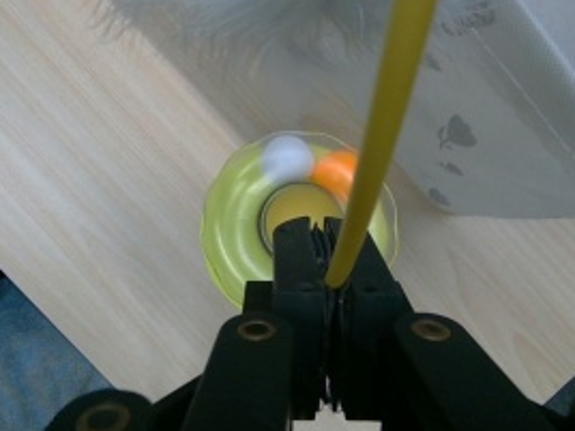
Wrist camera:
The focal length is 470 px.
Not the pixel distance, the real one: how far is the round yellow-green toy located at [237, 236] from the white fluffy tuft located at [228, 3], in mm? My estimate is 240 millimeters.
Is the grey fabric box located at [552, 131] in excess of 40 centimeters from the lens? No
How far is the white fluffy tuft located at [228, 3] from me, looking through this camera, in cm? It's about 34.6 centimeters away.
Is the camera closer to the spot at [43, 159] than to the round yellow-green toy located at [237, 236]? No
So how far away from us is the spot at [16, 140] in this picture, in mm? That's 337 millimeters.
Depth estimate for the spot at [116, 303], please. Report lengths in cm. Its depth is about 34.3 centimeters.
